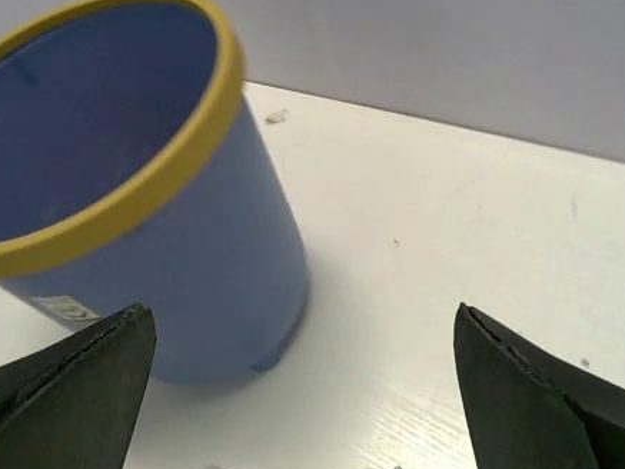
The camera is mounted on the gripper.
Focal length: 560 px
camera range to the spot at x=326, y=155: 0.67 metres
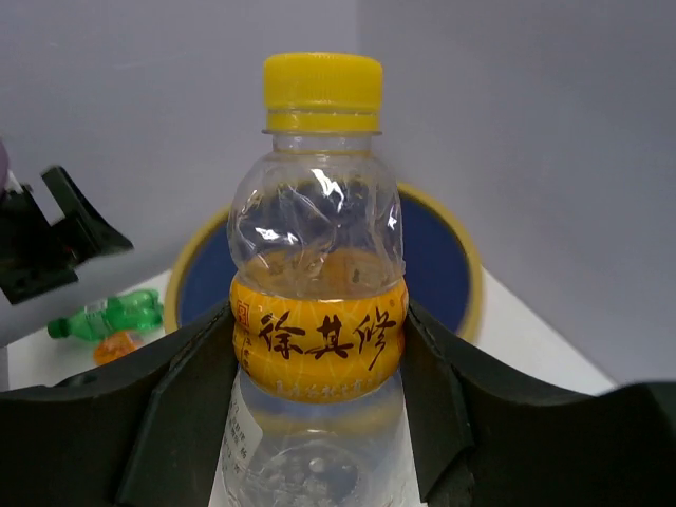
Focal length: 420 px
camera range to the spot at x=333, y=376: 0.11 metres
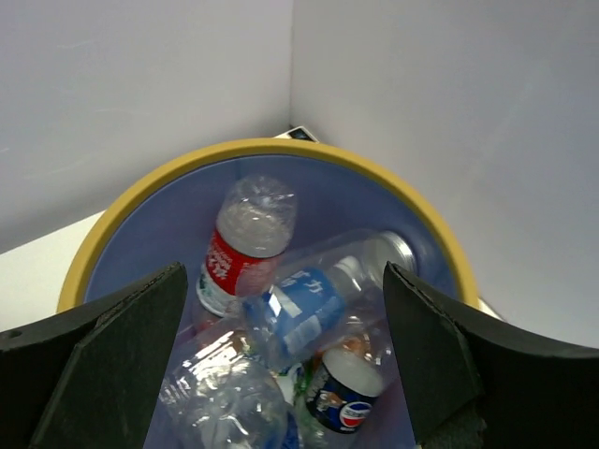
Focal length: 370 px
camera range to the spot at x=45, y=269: 0.52 metres
